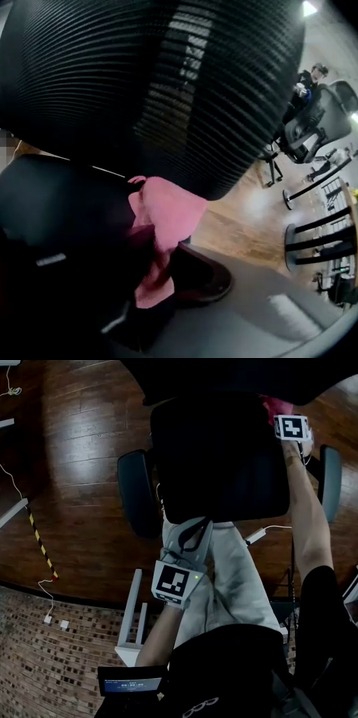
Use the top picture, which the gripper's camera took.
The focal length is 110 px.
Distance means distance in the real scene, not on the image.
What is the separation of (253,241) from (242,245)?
12.6 centimetres

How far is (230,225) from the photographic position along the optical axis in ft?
2.264

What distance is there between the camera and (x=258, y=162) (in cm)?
113.7

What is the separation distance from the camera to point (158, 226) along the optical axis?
0.333ft

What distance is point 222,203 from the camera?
29.92 inches

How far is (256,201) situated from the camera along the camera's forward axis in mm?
852

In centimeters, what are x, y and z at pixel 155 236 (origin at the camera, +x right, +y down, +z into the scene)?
(-2.3, 5.9, 9.7)

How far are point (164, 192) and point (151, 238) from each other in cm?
5.0

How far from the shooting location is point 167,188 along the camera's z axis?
11.8 centimetres

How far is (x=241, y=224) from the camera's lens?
0.717 meters

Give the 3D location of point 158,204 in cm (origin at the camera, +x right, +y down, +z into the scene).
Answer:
(-2.2, 2.9, 11.1)

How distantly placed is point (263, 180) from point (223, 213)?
706 mm

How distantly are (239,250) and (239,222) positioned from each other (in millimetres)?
202

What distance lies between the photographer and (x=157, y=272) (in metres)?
0.084

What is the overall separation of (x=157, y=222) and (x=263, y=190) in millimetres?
1224

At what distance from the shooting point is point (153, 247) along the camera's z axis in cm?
9.5

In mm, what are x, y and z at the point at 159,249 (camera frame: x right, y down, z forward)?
(-18, 71, 93)
